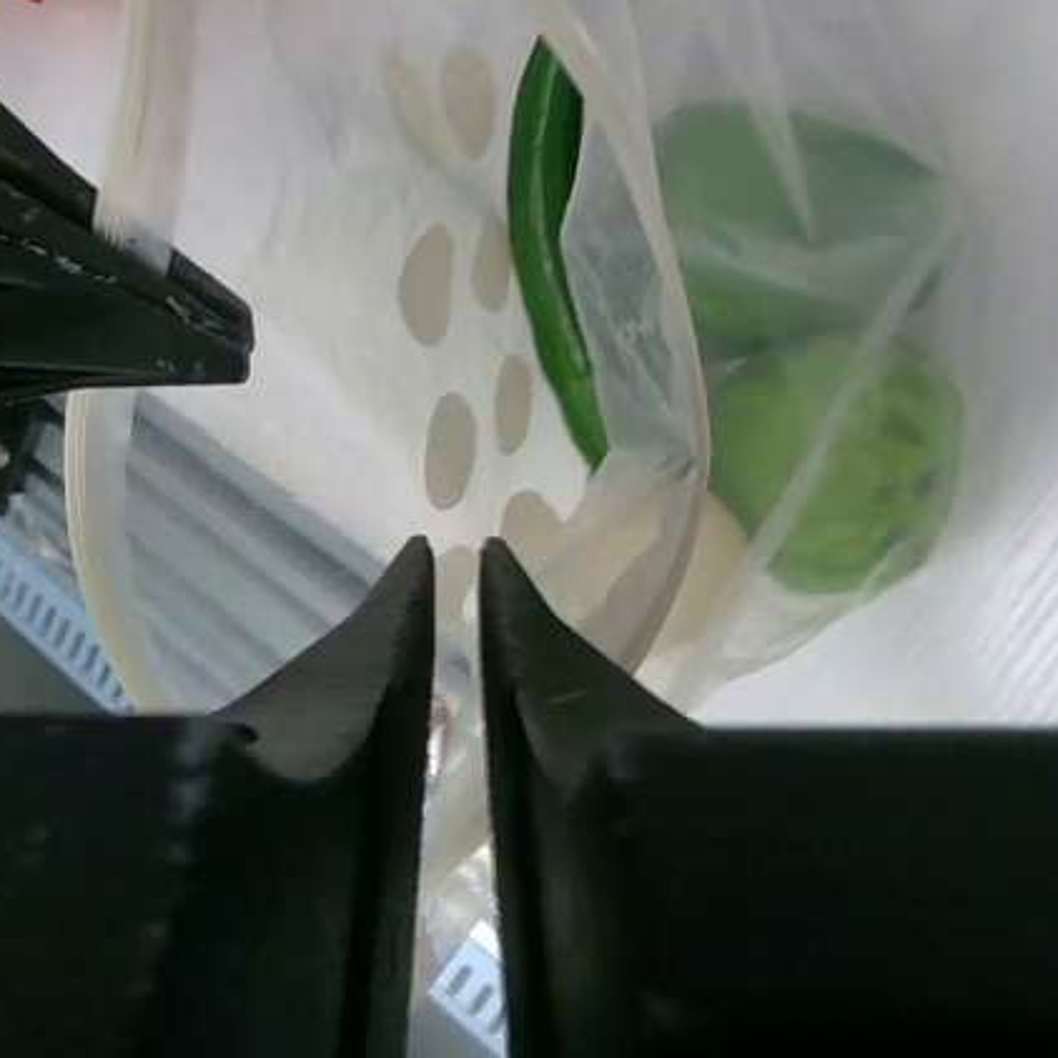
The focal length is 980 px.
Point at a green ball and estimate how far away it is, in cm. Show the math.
Location: (866, 530)
Opposite edges: (836, 334), (836, 592)
Size in the image = 592 - 334 = 258 px
Actual size ≈ 8.4 cm
Distance = focal length × actual size / size in the image = 980 × 8.4 / 258 = 31.9 cm
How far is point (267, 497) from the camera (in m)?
0.443
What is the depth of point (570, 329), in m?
0.333
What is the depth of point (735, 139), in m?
0.329
